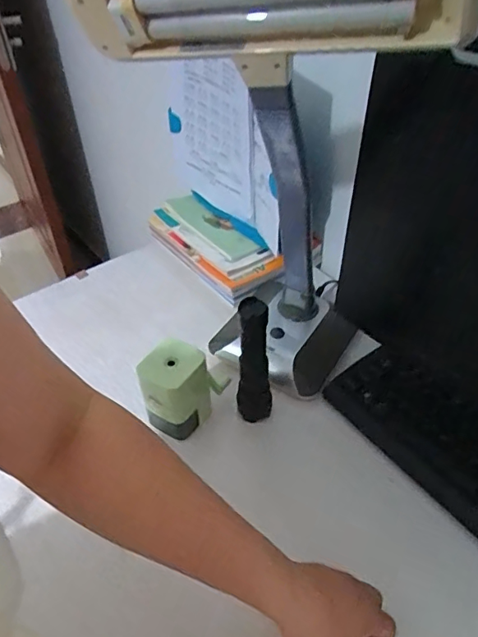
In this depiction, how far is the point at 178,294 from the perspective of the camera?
31.89 inches

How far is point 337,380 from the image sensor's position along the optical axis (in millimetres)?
659

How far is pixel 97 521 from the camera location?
1.234 ft

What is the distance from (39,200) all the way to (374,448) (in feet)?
4.038

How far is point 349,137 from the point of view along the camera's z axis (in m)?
0.607

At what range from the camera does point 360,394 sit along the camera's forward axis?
63.8 cm

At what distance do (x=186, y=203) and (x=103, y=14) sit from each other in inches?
21.52

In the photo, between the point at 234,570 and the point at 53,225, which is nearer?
the point at 234,570

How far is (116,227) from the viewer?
1.643 metres

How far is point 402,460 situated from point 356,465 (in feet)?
0.171

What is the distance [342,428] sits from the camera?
62.2cm

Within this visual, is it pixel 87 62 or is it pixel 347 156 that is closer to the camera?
pixel 347 156

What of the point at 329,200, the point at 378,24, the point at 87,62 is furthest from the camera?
the point at 87,62

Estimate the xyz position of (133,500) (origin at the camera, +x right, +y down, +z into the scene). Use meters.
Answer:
(-0.075, 0.129, 0.370)

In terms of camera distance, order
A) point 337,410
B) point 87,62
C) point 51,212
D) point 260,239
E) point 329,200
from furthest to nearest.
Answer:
point 51,212
point 87,62
point 260,239
point 329,200
point 337,410

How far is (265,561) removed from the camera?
1.223ft

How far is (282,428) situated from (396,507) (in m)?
0.153

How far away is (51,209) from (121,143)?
1.191ft

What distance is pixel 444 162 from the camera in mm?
567

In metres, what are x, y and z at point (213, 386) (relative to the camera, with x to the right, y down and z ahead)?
(-0.031, 0.083, 0.633)

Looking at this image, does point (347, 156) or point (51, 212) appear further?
point (51, 212)

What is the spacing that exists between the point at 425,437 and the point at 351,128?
14.33 inches

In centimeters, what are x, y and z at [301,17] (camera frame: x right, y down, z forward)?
(4.4, -21.3, 34.9)
